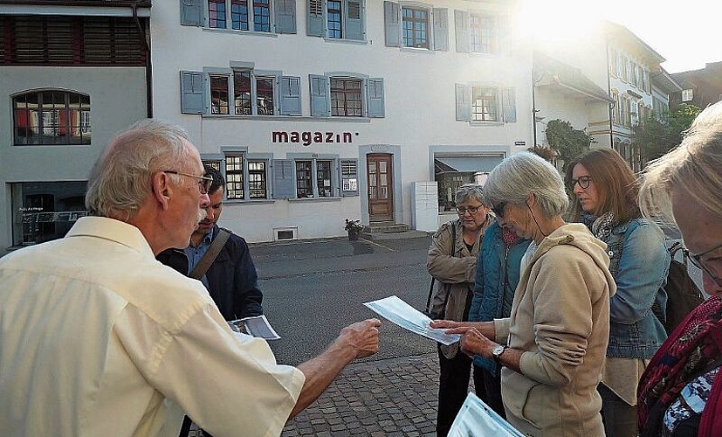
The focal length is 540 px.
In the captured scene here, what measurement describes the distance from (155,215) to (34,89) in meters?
19.1

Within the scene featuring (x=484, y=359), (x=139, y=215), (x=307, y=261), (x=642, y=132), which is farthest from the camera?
(x=642, y=132)

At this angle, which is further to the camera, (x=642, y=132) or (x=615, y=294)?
(x=642, y=132)

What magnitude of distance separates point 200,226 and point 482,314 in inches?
69.6

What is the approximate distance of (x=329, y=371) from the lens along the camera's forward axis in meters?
1.74

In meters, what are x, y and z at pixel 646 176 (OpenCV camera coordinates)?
(0.77, -0.11, 1.46)

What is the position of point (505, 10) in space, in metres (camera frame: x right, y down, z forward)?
(5.88, -8.47, 22.05)

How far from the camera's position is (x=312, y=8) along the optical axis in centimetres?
1931

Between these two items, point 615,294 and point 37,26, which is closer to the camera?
point 615,294

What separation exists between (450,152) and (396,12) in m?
5.65

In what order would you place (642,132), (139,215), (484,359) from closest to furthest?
(139,215) → (484,359) → (642,132)

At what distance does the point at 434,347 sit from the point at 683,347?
4.99 metres

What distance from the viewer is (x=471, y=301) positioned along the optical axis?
3750mm

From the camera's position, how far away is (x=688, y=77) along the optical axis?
201 ft

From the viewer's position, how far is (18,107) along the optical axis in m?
17.5

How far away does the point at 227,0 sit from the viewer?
726 inches

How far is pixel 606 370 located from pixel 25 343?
7.67 feet

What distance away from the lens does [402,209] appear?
2070 cm

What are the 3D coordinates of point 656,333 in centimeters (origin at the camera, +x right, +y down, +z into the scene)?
(138, 53, 251)

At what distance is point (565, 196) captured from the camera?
2.33 meters

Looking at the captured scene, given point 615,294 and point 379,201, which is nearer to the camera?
point 615,294

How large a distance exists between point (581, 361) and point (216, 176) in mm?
2189

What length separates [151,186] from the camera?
1553mm
